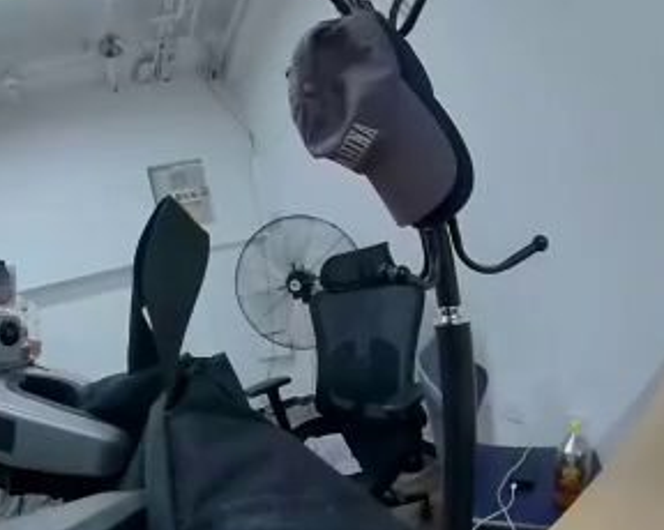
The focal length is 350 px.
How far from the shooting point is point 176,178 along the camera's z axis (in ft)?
8.791

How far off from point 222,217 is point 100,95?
1.505 meters

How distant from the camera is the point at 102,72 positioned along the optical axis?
7.573ft

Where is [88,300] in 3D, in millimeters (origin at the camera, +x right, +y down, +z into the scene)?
(-1775, 225, 2150)

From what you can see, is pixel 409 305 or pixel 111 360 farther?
pixel 111 360

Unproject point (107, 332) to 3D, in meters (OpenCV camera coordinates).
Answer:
(-1.648, 0.488, 2.195)

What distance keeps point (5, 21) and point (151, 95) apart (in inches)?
52.39

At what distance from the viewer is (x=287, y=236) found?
2164 mm

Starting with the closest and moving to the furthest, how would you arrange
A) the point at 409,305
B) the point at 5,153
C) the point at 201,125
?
the point at 409,305 → the point at 5,153 → the point at 201,125

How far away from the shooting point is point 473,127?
1.444 m

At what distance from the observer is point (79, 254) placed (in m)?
2.140

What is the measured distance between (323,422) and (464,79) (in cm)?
150.2

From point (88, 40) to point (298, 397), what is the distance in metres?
3.221

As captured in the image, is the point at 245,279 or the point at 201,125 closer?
the point at 245,279

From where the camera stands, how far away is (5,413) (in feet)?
0.330

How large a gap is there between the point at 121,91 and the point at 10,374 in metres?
3.234

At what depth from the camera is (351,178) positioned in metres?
2.100

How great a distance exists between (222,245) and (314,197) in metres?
0.917

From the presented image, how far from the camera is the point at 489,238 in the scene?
148.2 centimetres

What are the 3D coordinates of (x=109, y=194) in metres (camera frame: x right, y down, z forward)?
(-1.662, -0.621, 2.343)

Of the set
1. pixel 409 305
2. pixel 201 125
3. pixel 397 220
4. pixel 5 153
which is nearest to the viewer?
pixel 397 220

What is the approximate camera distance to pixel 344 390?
1.483m
